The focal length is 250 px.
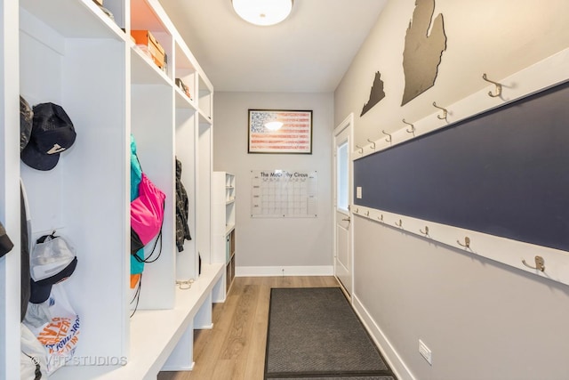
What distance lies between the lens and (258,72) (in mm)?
3033

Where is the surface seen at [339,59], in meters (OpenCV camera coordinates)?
(0.59, -1.42, 2.73)

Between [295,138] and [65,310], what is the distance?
10.1ft

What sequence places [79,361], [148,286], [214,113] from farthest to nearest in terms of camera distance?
[214,113] → [148,286] → [79,361]

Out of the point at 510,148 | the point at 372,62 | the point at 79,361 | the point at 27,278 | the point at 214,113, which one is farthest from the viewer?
the point at 214,113

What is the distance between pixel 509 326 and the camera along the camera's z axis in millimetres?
918

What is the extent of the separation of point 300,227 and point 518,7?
311cm

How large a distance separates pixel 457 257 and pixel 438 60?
3.30 feet

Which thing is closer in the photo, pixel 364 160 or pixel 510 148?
pixel 510 148

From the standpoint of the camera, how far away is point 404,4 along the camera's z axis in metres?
1.66

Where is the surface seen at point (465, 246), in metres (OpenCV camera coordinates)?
(0.79, 0.25, 1.10)

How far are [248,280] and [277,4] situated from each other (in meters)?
3.10

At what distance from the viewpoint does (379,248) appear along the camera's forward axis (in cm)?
206

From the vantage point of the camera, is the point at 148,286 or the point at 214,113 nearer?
the point at 148,286

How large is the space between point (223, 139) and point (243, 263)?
183 centimetres

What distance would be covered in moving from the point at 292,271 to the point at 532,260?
3.10 metres

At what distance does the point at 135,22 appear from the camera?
153cm

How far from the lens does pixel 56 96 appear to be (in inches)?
42.7

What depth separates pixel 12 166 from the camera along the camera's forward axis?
68cm

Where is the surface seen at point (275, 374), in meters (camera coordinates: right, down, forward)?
(-0.06, 1.27, 1.74)

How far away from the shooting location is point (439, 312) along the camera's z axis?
130 cm

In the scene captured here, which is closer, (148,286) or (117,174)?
(117,174)

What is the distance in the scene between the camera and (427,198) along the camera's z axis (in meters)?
1.40
